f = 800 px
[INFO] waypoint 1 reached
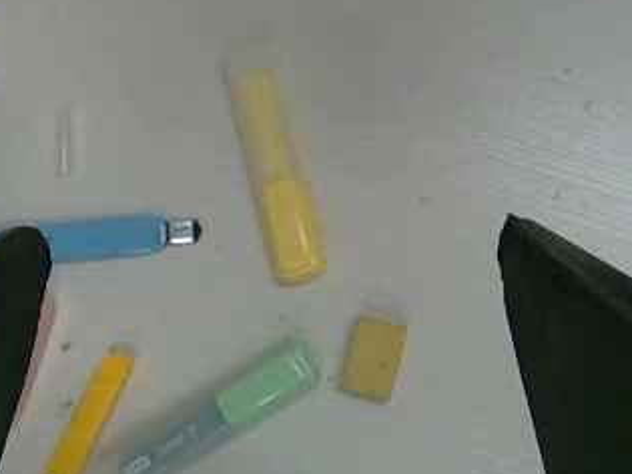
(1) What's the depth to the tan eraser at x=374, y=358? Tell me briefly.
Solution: Depth: 13.5 in.
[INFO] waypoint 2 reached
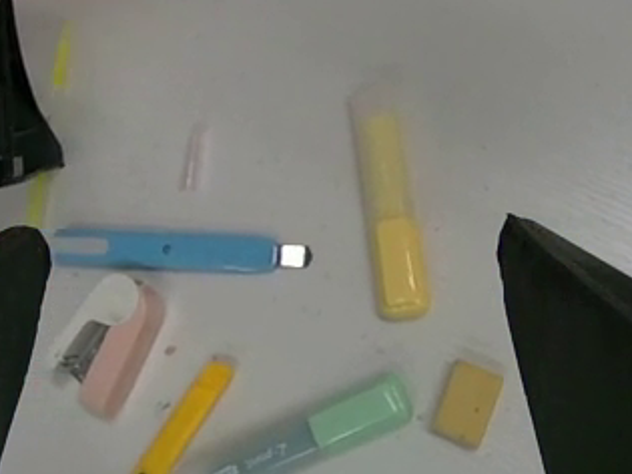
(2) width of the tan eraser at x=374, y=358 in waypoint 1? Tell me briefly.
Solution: About 1.0 in.
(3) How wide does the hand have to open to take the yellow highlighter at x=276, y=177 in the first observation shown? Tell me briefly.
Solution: Somewhere near 0.9 in.
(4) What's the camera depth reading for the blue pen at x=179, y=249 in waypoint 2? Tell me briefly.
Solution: About 16.2 in.
